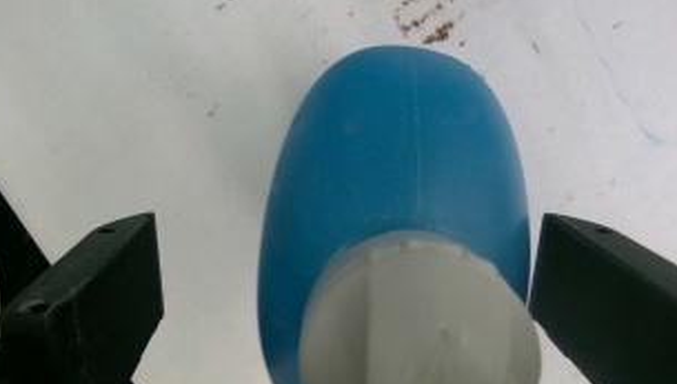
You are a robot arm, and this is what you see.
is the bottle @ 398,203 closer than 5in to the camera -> yes
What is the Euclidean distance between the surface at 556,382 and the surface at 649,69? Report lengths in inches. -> 6.6in
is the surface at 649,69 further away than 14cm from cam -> yes
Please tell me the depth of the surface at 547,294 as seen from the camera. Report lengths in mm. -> 100mm
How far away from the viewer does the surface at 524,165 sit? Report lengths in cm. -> 25.1cm
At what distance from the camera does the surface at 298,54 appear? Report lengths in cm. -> 24.1cm
